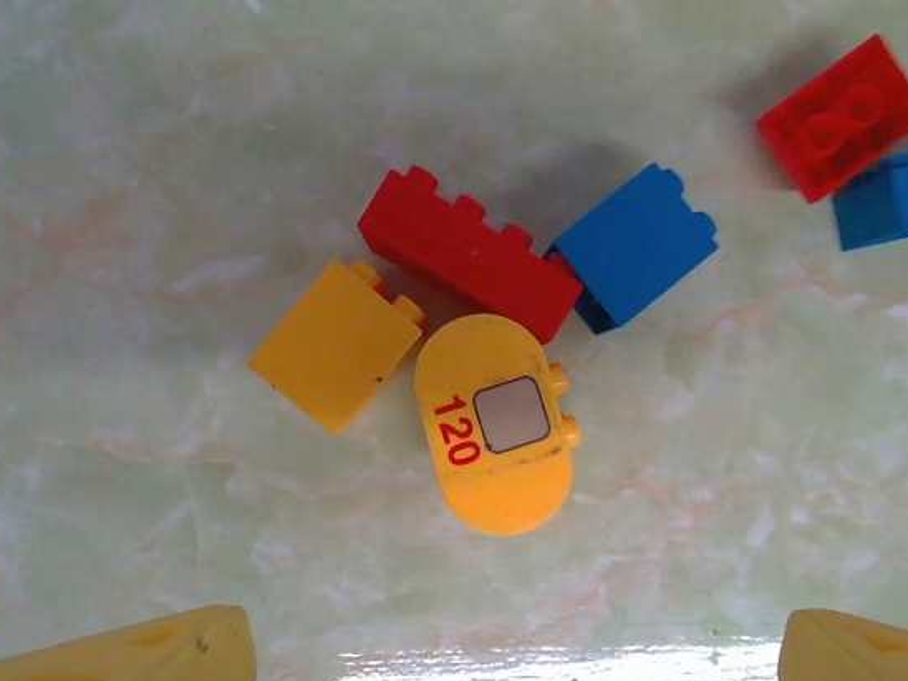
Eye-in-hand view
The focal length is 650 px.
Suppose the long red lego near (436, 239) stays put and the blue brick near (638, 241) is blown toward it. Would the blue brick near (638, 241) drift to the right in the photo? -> no
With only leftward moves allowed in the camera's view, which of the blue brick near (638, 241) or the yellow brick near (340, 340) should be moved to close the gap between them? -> the blue brick
